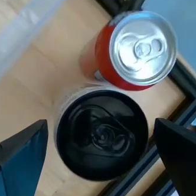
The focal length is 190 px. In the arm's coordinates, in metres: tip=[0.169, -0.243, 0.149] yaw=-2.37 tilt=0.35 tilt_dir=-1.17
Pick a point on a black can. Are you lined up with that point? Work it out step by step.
Black can: pixel (101, 133)
Where the gripper would land: (97, 128)
Error right in the image ≈ 0.003 m
Error up in the image ≈ -0.003 m
Image right, in the arm's axes = (cos(yaw), sin(yaw)) = (cos(-2.37), sin(-2.37)) = (-0.717, -0.697)
Image up, in the arm's axes = (-sin(yaw), cos(yaw)) = (0.697, -0.717)
Move = error right × image right + error up × image up = 0.003 × (-0.717, -0.697) + (-0.003) × (0.697, -0.717) = (-0.004, 0.000) m
Goal = tip + move = (0.169, -0.243) + (-0.004, 0.000) = (0.165, -0.243) m
Length of the move = √((-0.004)² + 0.000²) = 0.004 m
Lined up (within 0.02 m)? 0.004 < 0.02, so yes
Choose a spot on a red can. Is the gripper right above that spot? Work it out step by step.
Red can: pixel (136, 48)
Where the gripper would land: (97, 128)
Error right in the image ≈ 0.033 m
Error up in the image ≈ 0.054 m
Image right, in the arm's axes = (cos(yaw), sin(yaw)) = (cos(-2.37), sin(-2.37)) = (-0.717, -0.697)
Image up, in the arm's axes = (-sin(yaw), cos(yaw)) = (0.697, -0.717)
Move = error right × image right + error up × image up = 0.033 × (-0.717, -0.697) + 0.054 × (0.697, -0.717) = (0.014, -0.062) m
Goal = tip + move = (0.169, -0.243) + (0.014, -0.062) = (0.183, -0.305) m
Length of the move = √(0.014² + (-0.062)²) = 0.064 m
Lined up (within 0.02 m)? 0.064 ≥ 0.02, so no
